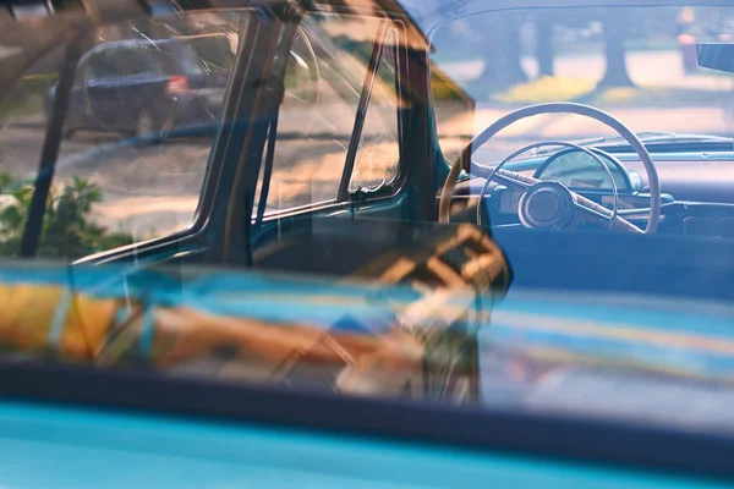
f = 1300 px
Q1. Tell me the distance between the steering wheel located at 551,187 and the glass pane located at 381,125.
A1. Approximately 0.46 m.

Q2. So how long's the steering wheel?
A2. Roughly 0.39 m.

